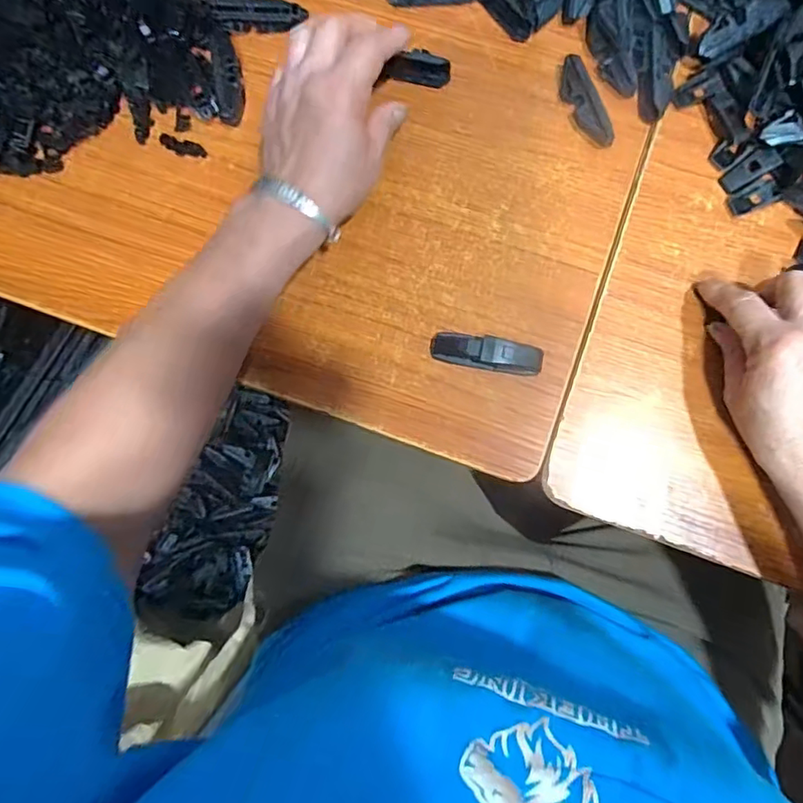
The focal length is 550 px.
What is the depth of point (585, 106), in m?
0.406
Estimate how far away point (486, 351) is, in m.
0.369
